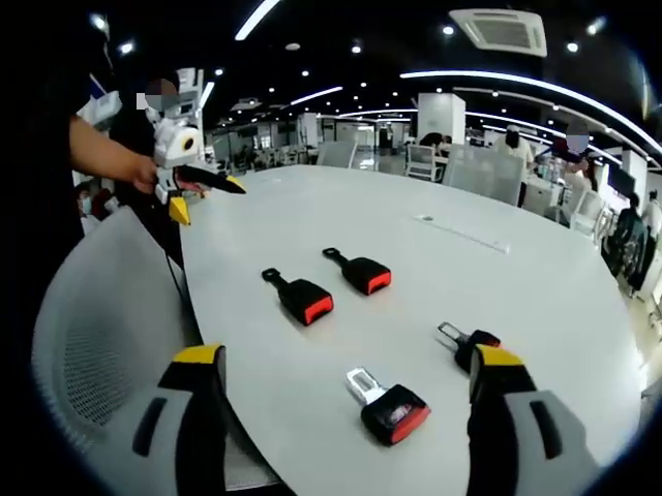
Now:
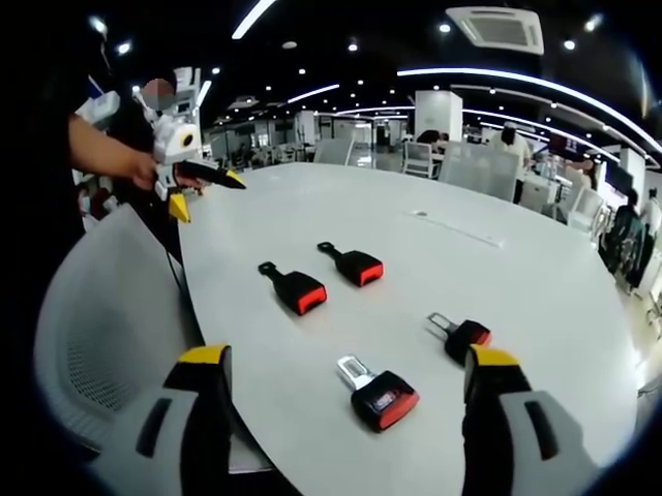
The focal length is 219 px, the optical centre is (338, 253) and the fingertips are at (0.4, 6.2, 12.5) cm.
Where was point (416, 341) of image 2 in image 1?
[425, 352]
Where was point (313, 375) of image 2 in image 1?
[321, 389]
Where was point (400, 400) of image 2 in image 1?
[412, 414]
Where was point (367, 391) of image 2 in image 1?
[378, 405]
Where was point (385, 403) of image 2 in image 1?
[397, 418]
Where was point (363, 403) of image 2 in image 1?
[374, 418]
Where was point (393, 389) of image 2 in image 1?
[405, 403]
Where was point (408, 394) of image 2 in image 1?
[419, 408]
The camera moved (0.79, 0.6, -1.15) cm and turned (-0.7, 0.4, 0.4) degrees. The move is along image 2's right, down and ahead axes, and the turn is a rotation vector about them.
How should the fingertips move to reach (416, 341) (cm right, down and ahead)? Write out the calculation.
Same point in image 1: (425, 352)
Lens distortion: too large to triangulate
Depth by eye ≈ 23.4 cm
Right of the camera ≈ 9.3 cm
Down from the camera ≈ 10.5 cm
From the fingertips = (right, down, depth) − fingertips = (9.3, 10.5, 23.4) − (0.4, 6.2, 12.5) = (8.9, 4.3, 10.9) cm
If I closed now, would that point be between the fingertips? no
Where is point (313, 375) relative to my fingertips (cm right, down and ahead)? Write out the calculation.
Same point in image 1: (321, 389)
Lens distortion: too large to triangulate
Depth by eye ≈ 20.0 cm
Right of the camera ≈ -2.5 cm
Down from the camera ≈ 12.6 cm
From the fingertips = (right, down, depth) − fingertips = (-2.5, 12.6, 20.0) − (0.4, 6.2, 12.5) = (-2.9, 6.4, 7.5) cm
If I closed now, would that point be between the fingertips? no
